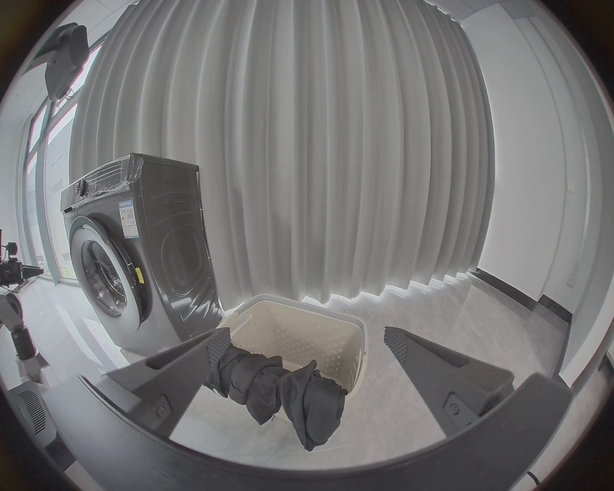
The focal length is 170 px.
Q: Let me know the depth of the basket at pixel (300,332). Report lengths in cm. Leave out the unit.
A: 54.8
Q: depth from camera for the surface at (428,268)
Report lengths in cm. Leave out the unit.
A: 108.0
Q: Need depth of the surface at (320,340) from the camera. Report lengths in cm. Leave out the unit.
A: 52.3
